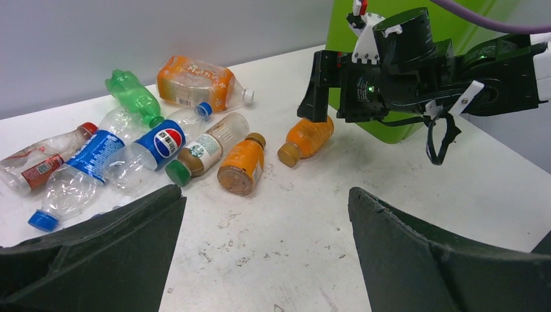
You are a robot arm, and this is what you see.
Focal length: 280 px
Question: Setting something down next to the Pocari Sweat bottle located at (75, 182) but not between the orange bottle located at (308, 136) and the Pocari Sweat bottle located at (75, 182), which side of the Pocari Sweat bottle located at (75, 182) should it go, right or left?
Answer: Left

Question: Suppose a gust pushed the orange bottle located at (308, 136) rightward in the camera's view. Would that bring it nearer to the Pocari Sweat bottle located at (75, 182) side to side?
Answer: No

